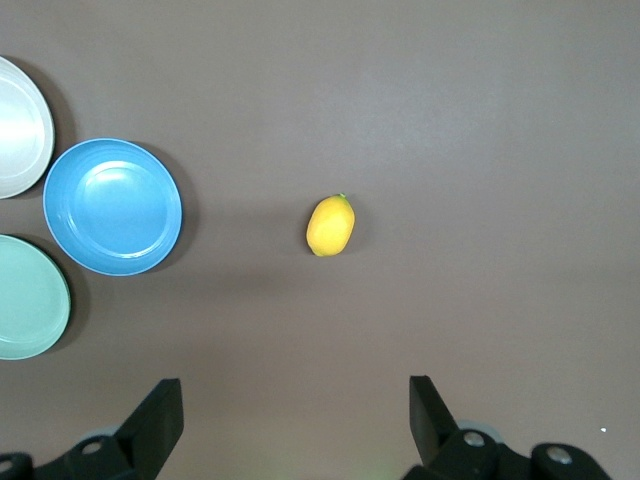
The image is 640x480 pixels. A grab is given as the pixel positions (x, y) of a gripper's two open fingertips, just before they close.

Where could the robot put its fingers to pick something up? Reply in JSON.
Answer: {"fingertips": [[304, 215], [356, 234]]}

